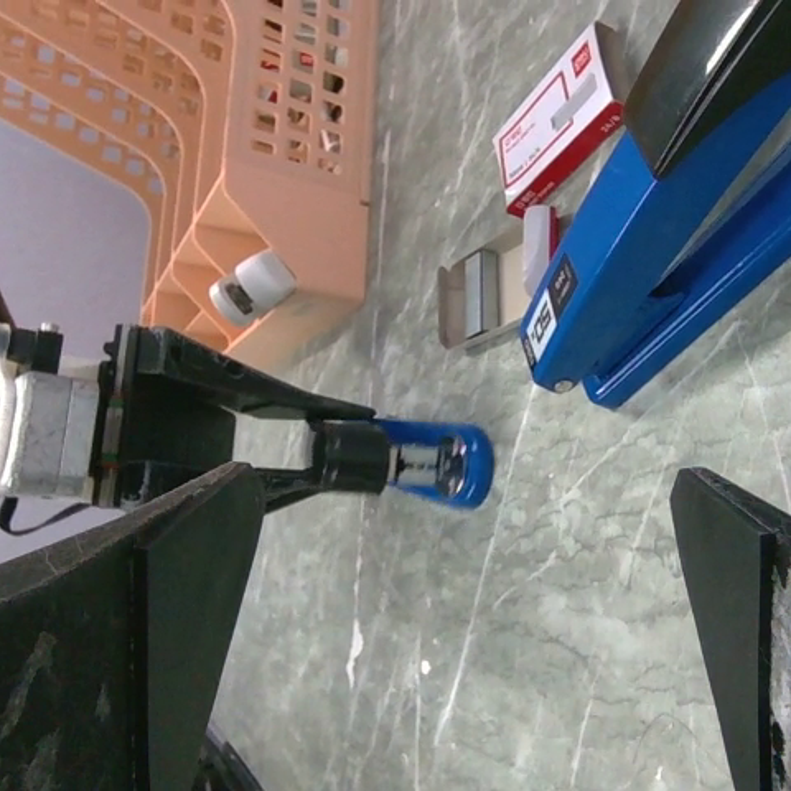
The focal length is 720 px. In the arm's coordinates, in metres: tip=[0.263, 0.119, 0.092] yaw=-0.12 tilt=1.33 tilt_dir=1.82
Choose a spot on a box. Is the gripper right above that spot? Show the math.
Box: at (566, 119)
Going straight down, the gripper lands at: (736, 506)
Offset right in the picture ~ -0.049 m
Offset up in the picture ~ 0.145 m
Picture right, in the arm's axes = (cos(yaw), sin(yaw)) = (cos(-0.12), sin(-0.12)) = (0.993, -0.120)
Picture up, in the arm's axes = (-sin(yaw), cos(yaw)) = (0.120, 0.993)
Move = offset right * picture right + offset up * picture up = -0.049 * (0.993, -0.120) + 0.145 * (0.120, 0.993) = (-0.031, 0.150) m
Goal = tip + move = (0.263, 0.119) + (-0.031, 0.150) = (0.232, 0.269) m
Distance to move = sqrt((-0.031)**2 + 0.150**2) = 0.153 m
Lined up (within 0.02 m)? 0.153 >= 0.02, so no
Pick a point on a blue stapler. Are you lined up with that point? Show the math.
Blue stapler: at (788, 89)
Going straight down, the gripper lands at: (736, 506)
Offset right in the picture ~ 0.055 m
Offset up in the picture ~ 0.078 m
Picture right, in the arm's axes = (cos(yaw), sin(yaw)) = (cos(-0.12), sin(-0.12)) = (0.993, -0.120)
Picture up, in the arm's axes = (-sin(yaw), cos(yaw)) = (0.120, 0.993)
Move = offset right * picture right + offset up * picture up = 0.055 * (0.993, -0.120) + 0.078 * (0.120, 0.993) = (0.064, 0.071) m
Goal = tip + move = (0.263, 0.119) + (0.064, 0.071) = (0.327, 0.190) m
Distance to move = sqrt(0.064**2 + 0.071**2) = 0.096 m
Lined up (within 0.02 m)? 0.096 >= 0.02, so no
